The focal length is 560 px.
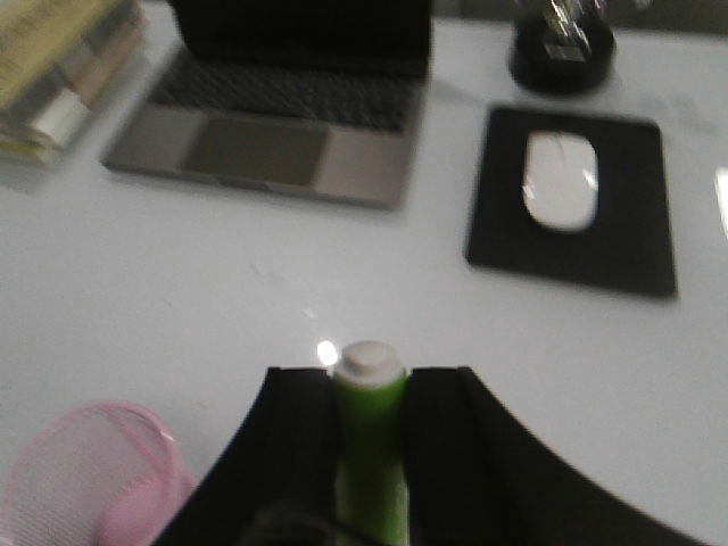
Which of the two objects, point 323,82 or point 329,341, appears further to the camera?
point 323,82

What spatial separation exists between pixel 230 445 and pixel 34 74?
1.922 ft

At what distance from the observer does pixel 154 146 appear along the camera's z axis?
575 millimetres

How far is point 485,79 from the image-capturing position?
628 mm

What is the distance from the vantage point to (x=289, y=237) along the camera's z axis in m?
0.503

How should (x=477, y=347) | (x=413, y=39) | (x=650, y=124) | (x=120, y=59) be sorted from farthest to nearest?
(x=120, y=59)
(x=413, y=39)
(x=650, y=124)
(x=477, y=347)

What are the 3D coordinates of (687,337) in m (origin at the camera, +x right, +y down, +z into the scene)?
(0.240, 0.057, 0.416)

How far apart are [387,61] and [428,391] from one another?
58.3 centimetres

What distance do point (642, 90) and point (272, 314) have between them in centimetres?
45.6

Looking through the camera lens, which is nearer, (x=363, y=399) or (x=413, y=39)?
(x=363, y=399)

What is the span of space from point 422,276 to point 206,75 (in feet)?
1.199

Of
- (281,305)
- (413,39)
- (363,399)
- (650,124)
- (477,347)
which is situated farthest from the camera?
(413,39)

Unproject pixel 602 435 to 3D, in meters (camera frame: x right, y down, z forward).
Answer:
(0.161, 0.117, 0.376)

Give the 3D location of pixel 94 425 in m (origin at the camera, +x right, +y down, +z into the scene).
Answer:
(-0.144, 0.090, 0.306)

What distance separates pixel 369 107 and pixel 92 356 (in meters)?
0.358

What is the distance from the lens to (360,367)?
0.106m

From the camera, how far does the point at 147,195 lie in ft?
1.795

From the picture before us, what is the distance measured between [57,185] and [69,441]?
1.130 ft

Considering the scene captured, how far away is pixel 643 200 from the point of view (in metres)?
0.502

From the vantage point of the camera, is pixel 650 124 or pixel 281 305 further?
pixel 650 124

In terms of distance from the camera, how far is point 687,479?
354mm

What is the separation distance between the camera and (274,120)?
23.31 inches

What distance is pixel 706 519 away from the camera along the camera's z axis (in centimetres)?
33.9
